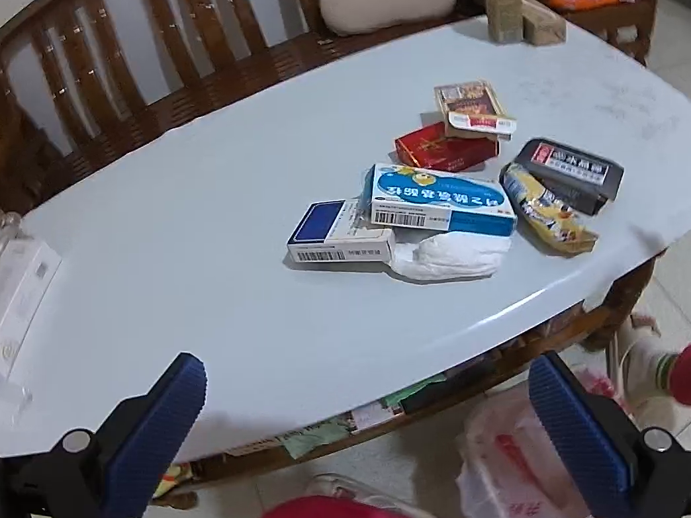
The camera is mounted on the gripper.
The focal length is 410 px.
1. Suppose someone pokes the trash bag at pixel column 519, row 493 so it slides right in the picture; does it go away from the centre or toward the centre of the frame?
away from the centre
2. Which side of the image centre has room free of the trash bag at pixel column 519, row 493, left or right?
left
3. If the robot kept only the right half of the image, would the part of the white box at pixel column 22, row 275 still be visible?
no
